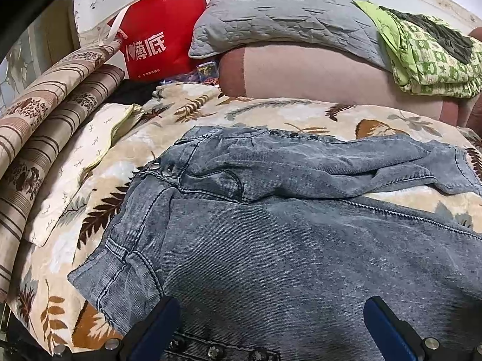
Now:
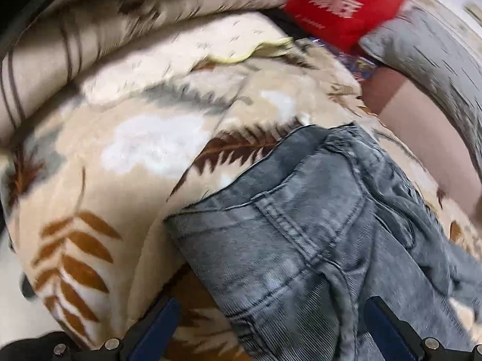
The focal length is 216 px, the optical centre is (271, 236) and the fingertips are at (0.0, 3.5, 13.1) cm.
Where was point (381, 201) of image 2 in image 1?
[200, 175]
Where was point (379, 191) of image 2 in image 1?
[197, 169]
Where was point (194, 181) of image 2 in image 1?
[79, 254]
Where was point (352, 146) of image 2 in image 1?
[162, 158]
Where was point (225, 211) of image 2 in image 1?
[93, 259]
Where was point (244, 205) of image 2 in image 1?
[102, 250]
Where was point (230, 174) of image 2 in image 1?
[99, 237]
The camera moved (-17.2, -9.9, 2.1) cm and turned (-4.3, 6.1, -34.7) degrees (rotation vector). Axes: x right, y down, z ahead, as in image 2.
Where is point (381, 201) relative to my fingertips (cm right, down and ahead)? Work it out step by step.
In image 1: (200, 175)
Lens distortion: too large to triangulate
Depth by eye ≈ 21.9 cm
Right of the camera ≈ 12.4 cm
Down from the camera ≈ -3.9 cm
From the fingertips = (right, down, depth) - fingertips = (12.4, -3.9, 21.9) - (0.0, 3.5, 13.1) = (12.4, -7.4, 8.8) cm
If I closed now, would that point be between the fingertips? no
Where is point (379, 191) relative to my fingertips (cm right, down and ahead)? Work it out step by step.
In image 1: (197, 169)
Lens distortion: too large to triangulate
Depth by eye ≈ 22.1 cm
Right of the camera ≈ 12.3 cm
Down from the camera ≈ -5.1 cm
From the fingertips = (right, down, depth) - fingertips = (12.3, -5.1, 22.1) - (0.0, 3.5, 13.1) = (12.3, -8.6, 9.0) cm
If I closed now, would that point be between the fingertips? no
